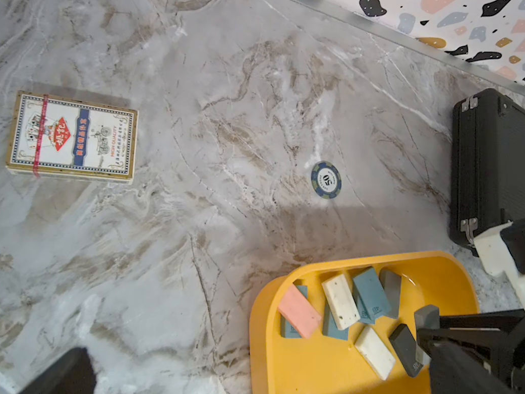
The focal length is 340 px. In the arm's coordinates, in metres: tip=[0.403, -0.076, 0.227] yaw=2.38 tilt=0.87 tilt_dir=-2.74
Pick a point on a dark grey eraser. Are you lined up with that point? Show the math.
Dark grey eraser: pixel (390, 278)
Going straight down, the gripper lands at: (149, 313)
Gap right in the image ≈ 0.250 m
Gap up in the image ≈ 0.027 m
Image right, in the arm's axes = (cos(yaw), sin(yaw)) = (cos(2.38), sin(2.38)) = (-0.724, 0.690)
Image up, in the arm's axes = (-sin(yaw), cos(yaw)) = (-0.690, -0.724)
Move = gap right * image right + gap up * image up = 0.250 * (-0.724, 0.690) + 0.027 * (-0.690, -0.724) = (-0.200, 0.153) m
New position = tip + move = (0.403, -0.076) + (-0.200, 0.153) = (0.203, 0.077) m
Distance to move = sqrt((-0.200)^2 + 0.153^2) = 0.252 m
Lined up (within 0.02 m)? 0.252 >= 0.02, so no
